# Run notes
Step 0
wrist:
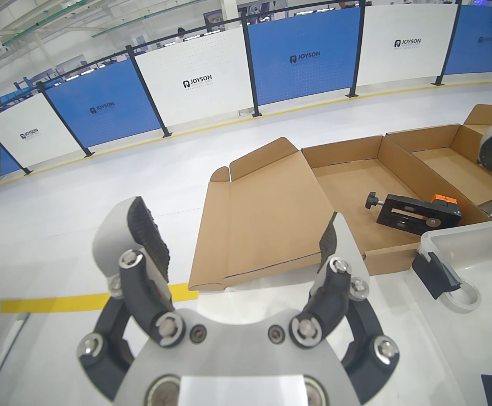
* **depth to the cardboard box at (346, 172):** 46 cm
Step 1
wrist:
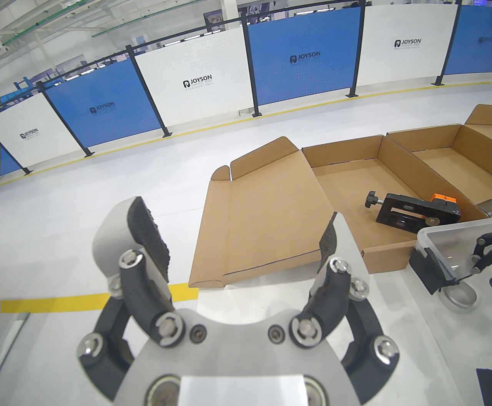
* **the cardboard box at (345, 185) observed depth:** 43 cm
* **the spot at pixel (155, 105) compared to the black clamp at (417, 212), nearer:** the black clamp at (417, 212)
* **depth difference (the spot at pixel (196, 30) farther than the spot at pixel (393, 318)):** 187 cm
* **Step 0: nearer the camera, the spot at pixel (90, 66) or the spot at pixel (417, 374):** the spot at pixel (417, 374)
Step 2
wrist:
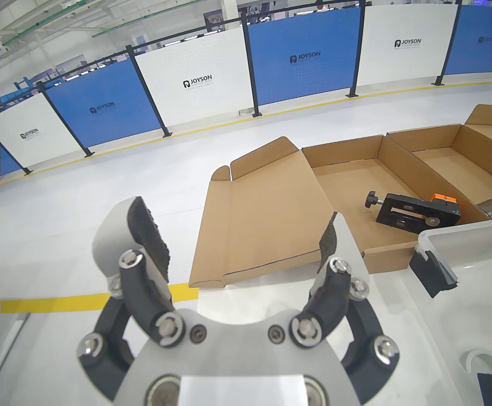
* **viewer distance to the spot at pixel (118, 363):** 6 cm
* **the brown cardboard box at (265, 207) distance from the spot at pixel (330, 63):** 294 cm
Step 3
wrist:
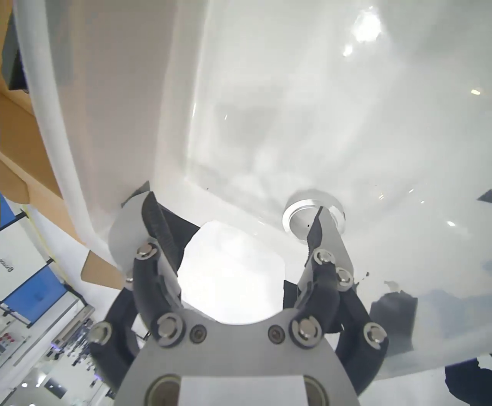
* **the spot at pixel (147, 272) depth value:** 8 cm
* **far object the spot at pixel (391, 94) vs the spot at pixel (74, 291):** the spot at pixel (74, 291)
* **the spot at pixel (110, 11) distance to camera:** 8 cm
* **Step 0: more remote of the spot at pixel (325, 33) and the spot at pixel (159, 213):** the spot at pixel (325, 33)
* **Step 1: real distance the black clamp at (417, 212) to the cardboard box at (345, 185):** 16 cm
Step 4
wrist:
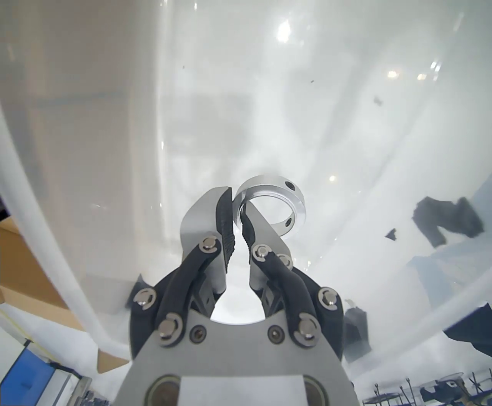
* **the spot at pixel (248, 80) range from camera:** 11 cm
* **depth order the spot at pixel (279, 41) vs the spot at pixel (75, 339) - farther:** the spot at pixel (75, 339)
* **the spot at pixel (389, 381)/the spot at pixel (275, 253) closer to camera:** the spot at pixel (275, 253)
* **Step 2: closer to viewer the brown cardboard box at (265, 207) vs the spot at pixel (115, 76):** the brown cardboard box at (265, 207)
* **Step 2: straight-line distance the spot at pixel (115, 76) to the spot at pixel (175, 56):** 87 cm
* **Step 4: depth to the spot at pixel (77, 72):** 8 cm
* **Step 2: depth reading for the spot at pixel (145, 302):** 6 cm
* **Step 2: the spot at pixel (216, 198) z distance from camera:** 47 cm
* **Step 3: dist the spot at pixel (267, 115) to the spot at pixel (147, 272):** 12 cm
